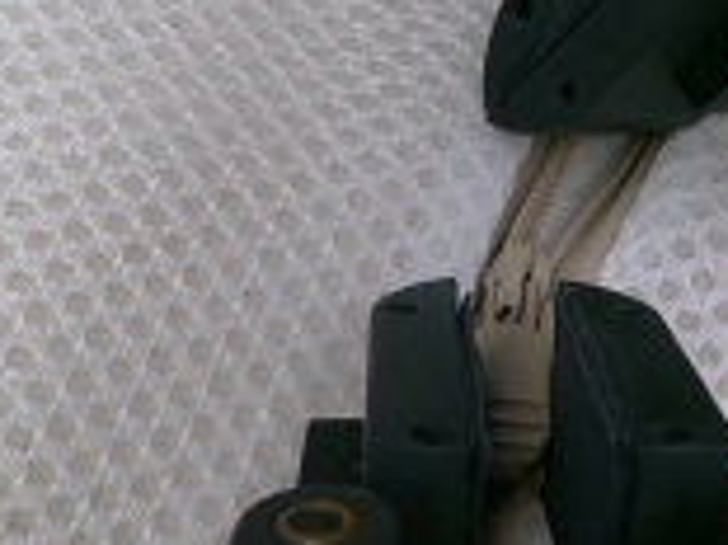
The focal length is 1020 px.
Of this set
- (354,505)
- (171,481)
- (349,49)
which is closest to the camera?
(354,505)

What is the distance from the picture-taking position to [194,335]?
4.61 inches

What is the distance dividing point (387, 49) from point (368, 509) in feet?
0.260

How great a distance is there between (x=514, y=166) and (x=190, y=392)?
0.047 meters

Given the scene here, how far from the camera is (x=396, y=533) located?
0.205 feet

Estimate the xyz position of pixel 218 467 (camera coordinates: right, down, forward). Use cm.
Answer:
(-1.6, 2.2, 11.2)

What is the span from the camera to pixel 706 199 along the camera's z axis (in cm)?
12.2

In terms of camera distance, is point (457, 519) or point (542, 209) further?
point (542, 209)

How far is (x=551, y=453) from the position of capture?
3.71 inches

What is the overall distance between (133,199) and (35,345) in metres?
0.020

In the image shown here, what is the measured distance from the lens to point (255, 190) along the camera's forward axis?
0.124 meters

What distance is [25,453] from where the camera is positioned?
0.112 metres

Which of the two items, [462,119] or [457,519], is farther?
[462,119]

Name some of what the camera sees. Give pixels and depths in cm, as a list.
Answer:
- zipper slider [518,307]: 10.4 cm

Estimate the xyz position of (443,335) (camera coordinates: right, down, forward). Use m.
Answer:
(0.007, 0.005, 0.085)

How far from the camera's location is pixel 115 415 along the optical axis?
0.114m

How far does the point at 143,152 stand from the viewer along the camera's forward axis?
0.412ft

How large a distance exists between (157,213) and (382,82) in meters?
0.032
